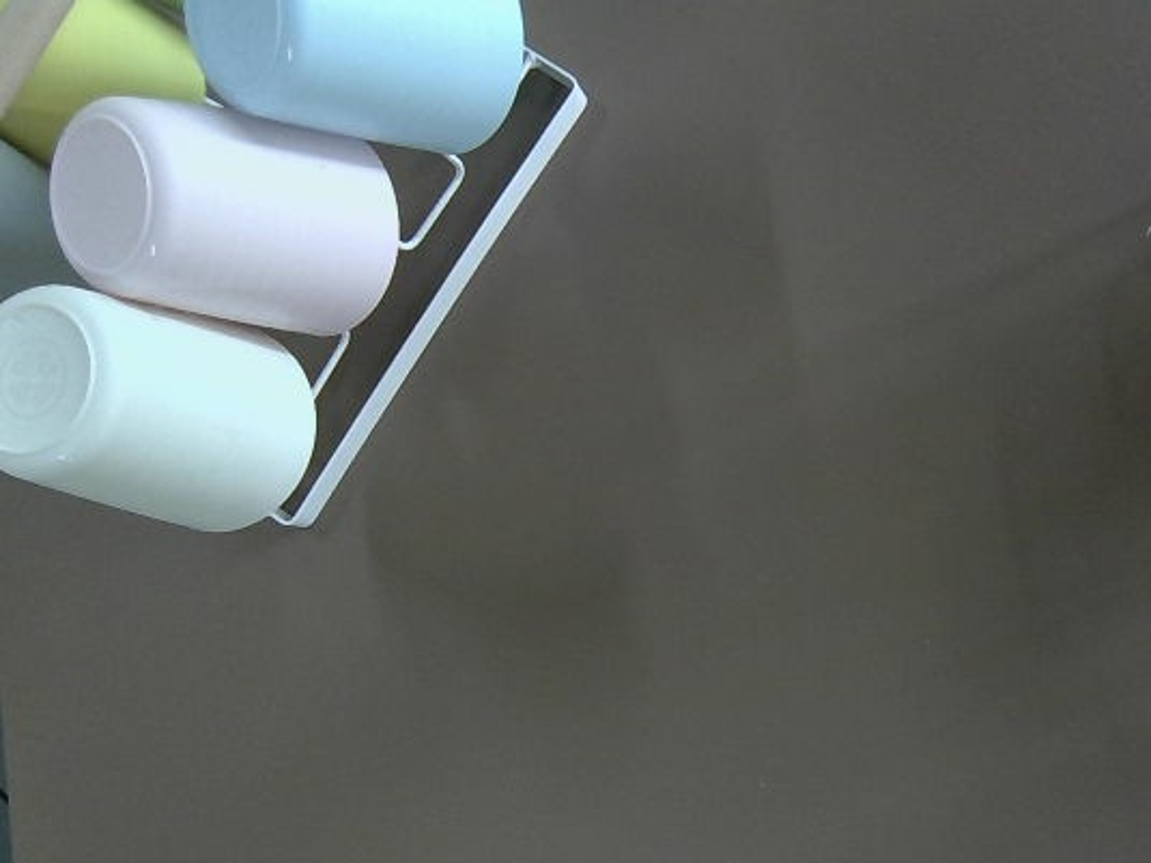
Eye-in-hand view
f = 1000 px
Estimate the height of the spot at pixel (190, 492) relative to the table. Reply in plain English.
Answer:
It's 0.116 m up.
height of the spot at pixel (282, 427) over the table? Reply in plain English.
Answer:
Its height is 0.096 m.
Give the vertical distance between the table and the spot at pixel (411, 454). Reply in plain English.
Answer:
It's 0.000 m up.
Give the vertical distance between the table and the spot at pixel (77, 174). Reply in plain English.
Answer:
Its height is 0.155 m.
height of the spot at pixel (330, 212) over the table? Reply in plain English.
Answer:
It's 0.110 m up.
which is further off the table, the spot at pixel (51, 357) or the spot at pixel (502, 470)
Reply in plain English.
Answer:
It's the spot at pixel (51, 357).
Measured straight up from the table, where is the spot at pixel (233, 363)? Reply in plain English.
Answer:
It's 0.113 m up.
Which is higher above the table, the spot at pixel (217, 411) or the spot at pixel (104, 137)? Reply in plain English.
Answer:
The spot at pixel (104, 137) is higher.
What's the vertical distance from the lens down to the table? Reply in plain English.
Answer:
It's 0.400 m up.
